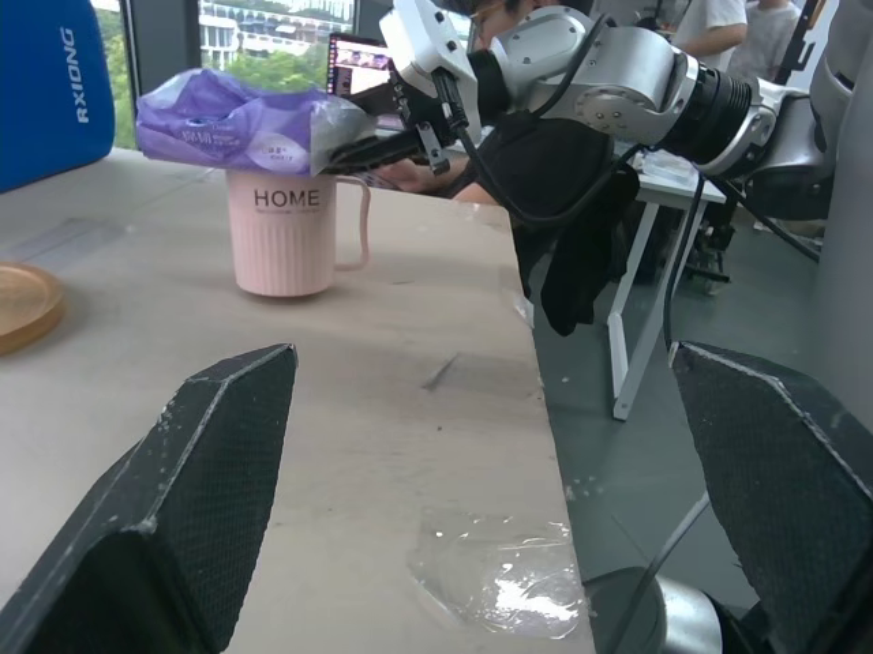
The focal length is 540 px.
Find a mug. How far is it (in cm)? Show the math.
Position in the image: (283, 217)
Endpoints: (296, 296), (298, 178)
Span in the image = sqrt((298 - 296)^2 + (296 - 178)^2) = 118 px
Actual span: about 8.6 cm
Depth = focal length * actual span / span in the image = 540 * 8.6 / 118 = 39.4 cm
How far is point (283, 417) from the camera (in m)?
0.095
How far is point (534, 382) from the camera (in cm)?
35.5
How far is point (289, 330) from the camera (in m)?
0.365
